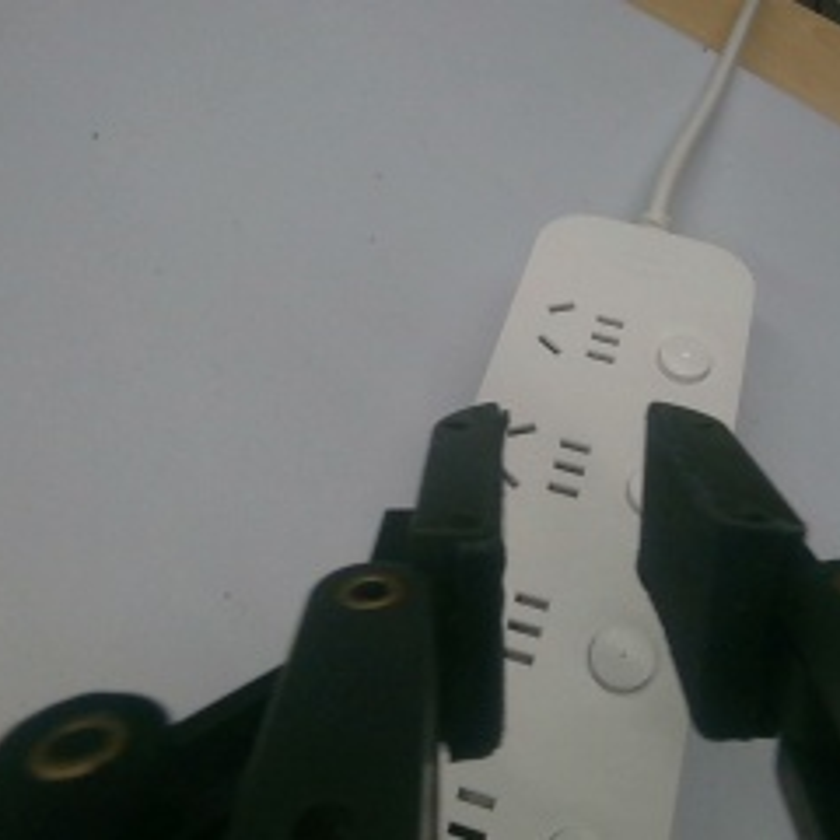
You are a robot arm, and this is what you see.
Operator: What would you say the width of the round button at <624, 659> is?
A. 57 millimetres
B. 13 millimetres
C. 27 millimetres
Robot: B
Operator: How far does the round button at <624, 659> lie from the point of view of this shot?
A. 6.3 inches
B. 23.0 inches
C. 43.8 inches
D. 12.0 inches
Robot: A
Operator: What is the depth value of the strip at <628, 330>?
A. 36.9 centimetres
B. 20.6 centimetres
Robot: B
